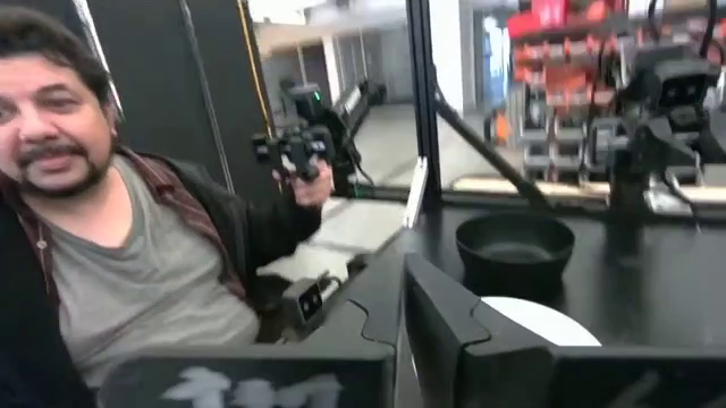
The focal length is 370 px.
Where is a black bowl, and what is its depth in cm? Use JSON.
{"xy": [515, 249], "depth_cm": 57.4}
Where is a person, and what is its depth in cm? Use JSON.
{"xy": [125, 261], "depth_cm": 50.8}
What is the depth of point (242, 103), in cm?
240.1
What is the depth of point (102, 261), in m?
0.492
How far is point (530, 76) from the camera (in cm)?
214.1
